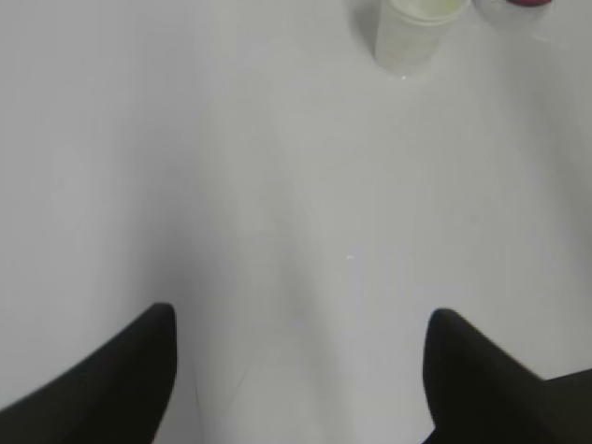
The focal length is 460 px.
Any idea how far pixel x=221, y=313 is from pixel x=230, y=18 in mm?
~287 mm
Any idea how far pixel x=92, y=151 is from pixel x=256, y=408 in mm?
~252 mm
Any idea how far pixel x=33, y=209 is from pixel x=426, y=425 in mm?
~345 mm
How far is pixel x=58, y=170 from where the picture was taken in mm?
~393 mm
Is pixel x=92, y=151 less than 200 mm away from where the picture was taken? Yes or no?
No
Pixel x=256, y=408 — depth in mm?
~329 mm
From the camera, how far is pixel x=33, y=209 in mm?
~381 mm
